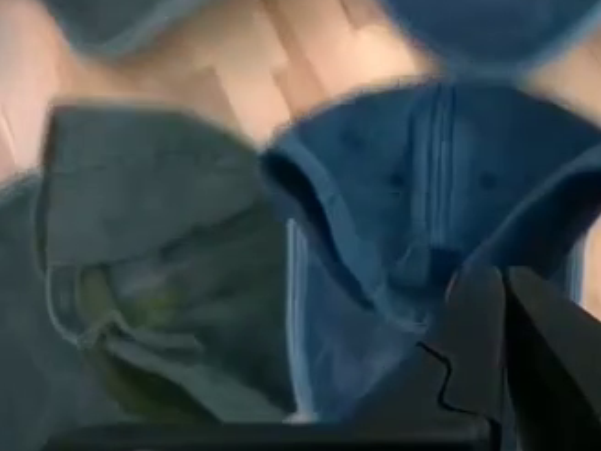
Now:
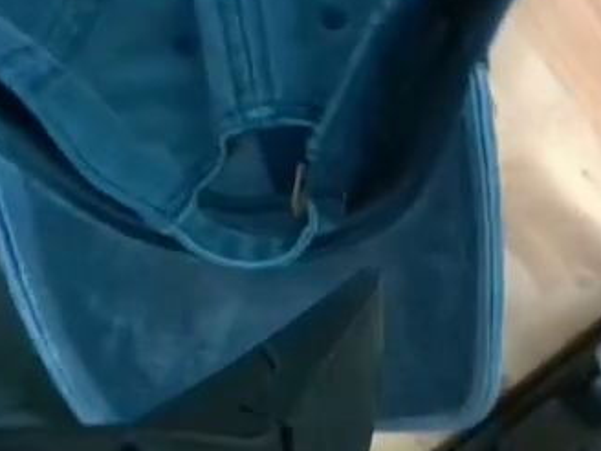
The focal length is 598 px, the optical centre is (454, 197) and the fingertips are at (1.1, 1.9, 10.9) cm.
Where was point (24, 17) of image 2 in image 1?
[330, 163]
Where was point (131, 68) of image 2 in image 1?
[364, 193]
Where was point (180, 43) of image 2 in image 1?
[394, 180]
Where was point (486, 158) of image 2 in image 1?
[575, 292]
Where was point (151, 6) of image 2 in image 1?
[383, 156]
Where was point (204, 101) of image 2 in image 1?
[405, 223]
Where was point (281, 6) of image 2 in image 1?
[462, 173]
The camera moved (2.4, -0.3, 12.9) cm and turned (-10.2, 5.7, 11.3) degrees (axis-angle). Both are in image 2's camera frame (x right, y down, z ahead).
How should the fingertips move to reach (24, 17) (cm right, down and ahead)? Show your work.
Same point in image 1: (330, 163)
Lens distortion: small
Without the rotation = (330, 163) rotated by (10.2, -5.7, -11.3) degrees = (248, 85)
Shift in x = 248 − 24 = 224 px
Pixels from centre = 248 − 454 = -206 px
Depth = (focal length × move right − pixels from centre × move ahead) / shift = (598 × 2.4 − (-206) × 12.9) / 224 = (1435.2 − (-2657.4)) / 224 = 4092.6 / 224 = 18.3 cm
Right of the camera ≈ -13.3 cm
Down from the camera ≈ -5.6 cm
Offset = (right, down, depth) − fingertips = (-13.3, -5.6, 18.3) − (1.1, 1.9, 10.9) = (-14.4, -7.5, 7.4) cm
Between the fingers? no
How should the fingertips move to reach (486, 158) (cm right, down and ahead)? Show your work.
Same point in image 1: (575, 292)
Lens distortion: small
Without the rotation = (575, 292) rotated by (10.2, -5.7, -11.3) degrees = (519, 166)
Shift in x = 519 − 486 = 33 px
Pixels from centre = 519 − 454 = 65 px
Depth = (focal length × move right − pixels from centre × move ahead) / shift = (598 × 2.4 − 65 × 12.9) / 33 = (1435.2 − 838.5) / 33 = 596.7 / 33 = 18.1 cm
Right of the camera = (x − centre x) × depth / focal length = (486 − 454) × 18.1 / 598 = 1.0 cm
Down from the camera = (y − centre y) × depth / focal length = (158 − 197) × 18.1 / 598 = -1.2 cm
Offset = (right, down, depth) − fingertips = (1.0, -1.2, 18.1) − (1.1, 1.9, 10.9) = (-0.1, -3.1, 7.2) cm
Between the fingers? no
